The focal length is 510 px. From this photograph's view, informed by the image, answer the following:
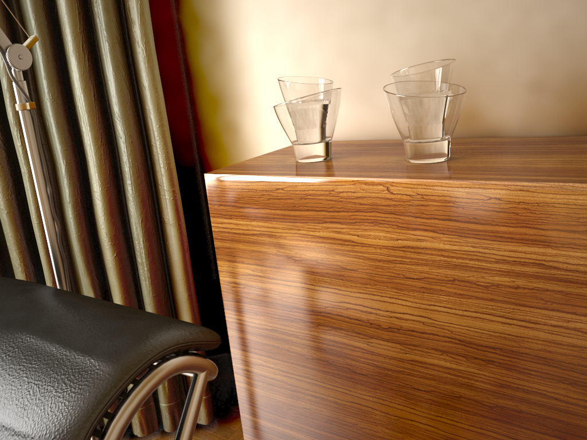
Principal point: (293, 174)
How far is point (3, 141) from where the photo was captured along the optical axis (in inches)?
58.0

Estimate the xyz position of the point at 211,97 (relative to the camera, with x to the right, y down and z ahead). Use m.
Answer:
(-0.27, -0.25, 1.66)

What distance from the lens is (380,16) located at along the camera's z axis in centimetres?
128

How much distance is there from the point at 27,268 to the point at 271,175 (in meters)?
0.96

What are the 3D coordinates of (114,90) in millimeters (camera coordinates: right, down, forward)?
(-510, -239, 1446)

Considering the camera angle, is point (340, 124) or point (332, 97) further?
point (340, 124)

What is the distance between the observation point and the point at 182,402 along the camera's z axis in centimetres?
163

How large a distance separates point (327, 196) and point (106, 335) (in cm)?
47

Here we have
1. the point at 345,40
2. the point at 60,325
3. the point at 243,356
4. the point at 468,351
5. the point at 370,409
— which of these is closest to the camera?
the point at 60,325

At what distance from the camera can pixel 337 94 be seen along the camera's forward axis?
3.57 ft

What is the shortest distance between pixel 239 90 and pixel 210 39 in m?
0.19

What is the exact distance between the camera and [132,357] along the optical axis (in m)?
0.60

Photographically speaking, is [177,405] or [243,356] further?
[177,405]

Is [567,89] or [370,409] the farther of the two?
[567,89]

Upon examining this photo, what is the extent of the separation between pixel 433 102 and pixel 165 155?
863 mm

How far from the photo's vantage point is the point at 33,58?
1435mm

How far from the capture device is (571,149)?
0.95m

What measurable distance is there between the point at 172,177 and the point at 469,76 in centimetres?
87

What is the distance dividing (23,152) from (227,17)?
0.71m

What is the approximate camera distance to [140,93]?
1487mm

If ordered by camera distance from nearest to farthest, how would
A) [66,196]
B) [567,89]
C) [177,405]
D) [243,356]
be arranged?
1. [567,89]
2. [243,356]
3. [66,196]
4. [177,405]

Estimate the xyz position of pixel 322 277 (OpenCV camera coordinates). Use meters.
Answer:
(0.06, 0.21, 1.01)

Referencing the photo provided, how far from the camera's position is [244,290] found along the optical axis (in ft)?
3.76
